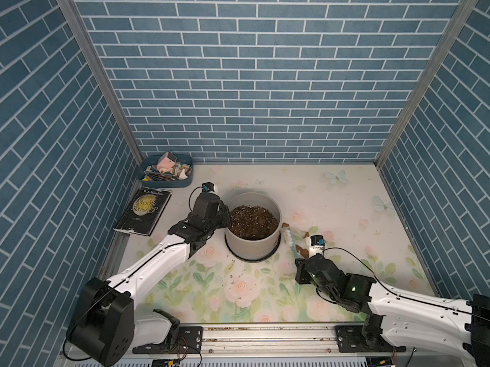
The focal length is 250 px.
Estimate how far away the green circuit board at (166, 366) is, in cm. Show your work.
Real size ≈ 8.1 cm
Edges: (152, 366), (179, 366)
Size in pixels = 179 − 152 = 27 px
Depth = focal length × real size ÷ size in pixels = 250 × 8.1 ÷ 27 = 75.0 cm
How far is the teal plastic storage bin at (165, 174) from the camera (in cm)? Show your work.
Real size ≈ 12.5 cm
Edges: (165, 160), (165, 187)
Size in pixels = 187 − 160 = 27 px
Depth = focal length × real size ÷ size in pixels = 250 × 12.5 ÷ 27 = 115.7 cm
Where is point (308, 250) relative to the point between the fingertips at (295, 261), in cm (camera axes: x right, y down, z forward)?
2.7, -5.7, -8.1
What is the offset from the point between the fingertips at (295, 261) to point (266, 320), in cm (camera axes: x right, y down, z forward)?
-10.0, 17.6, -4.7
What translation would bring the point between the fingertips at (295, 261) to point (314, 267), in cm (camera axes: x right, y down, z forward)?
1.3, -4.6, -20.3
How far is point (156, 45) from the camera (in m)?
0.846
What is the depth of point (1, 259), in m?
0.559
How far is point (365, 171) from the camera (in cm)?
122.4
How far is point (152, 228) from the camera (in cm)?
99.7
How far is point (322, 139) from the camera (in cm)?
116.2
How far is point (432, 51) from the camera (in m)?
0.865
